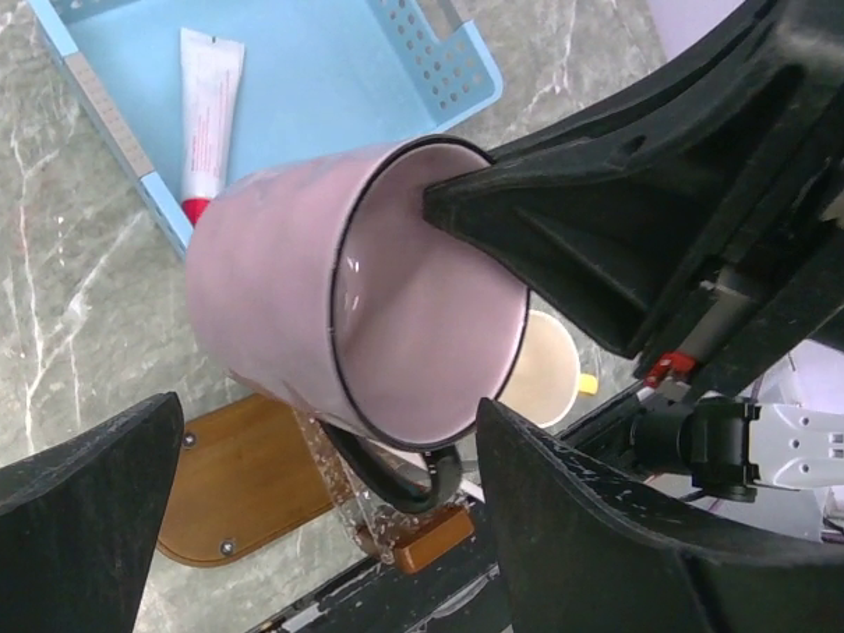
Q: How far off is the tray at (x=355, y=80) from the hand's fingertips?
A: 0.442 m
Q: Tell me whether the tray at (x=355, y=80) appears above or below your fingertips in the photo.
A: above
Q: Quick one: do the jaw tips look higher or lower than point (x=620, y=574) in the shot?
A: higher
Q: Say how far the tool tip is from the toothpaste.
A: 0.400 m
